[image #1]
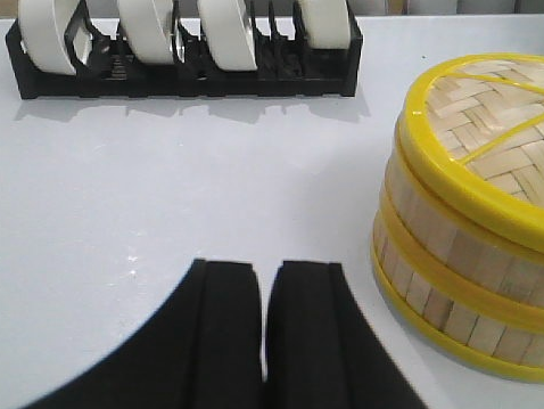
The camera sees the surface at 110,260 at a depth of 48 centimeters.
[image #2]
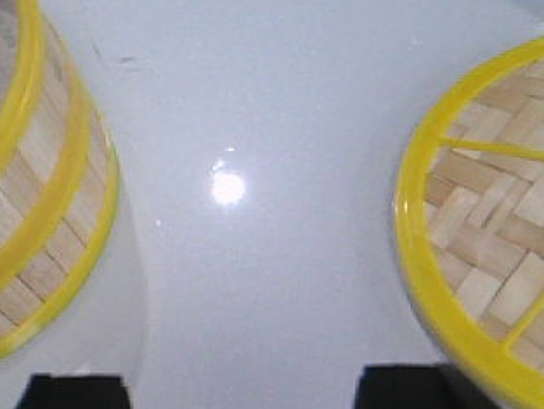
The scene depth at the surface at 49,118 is 39 centimeters.
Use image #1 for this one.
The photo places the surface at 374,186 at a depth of 57 centimeters.
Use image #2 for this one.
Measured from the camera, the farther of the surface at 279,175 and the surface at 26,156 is the surface at 279,175.
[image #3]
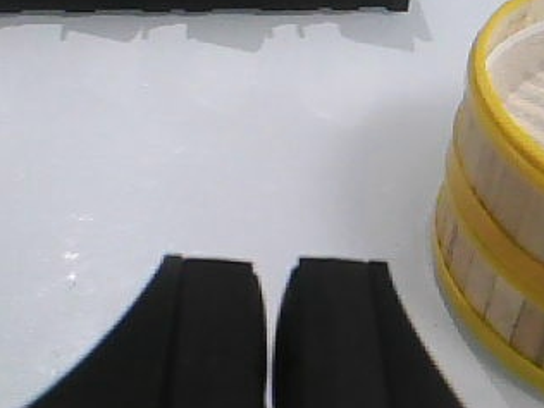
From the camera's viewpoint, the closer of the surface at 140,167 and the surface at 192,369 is the surface at 192,369.
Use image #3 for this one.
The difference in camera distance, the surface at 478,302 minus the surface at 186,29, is -22 centimeters.
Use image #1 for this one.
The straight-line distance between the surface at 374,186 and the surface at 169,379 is 51 centimeters.
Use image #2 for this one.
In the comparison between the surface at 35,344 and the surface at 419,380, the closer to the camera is the surface at 419,380.
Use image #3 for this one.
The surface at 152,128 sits 57 centimeters from the camera.
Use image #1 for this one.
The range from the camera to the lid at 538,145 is 36 centimeters.
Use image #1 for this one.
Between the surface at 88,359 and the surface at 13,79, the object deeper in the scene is the surface at 13,79.
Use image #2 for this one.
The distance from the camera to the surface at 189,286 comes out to 45 centimeters.
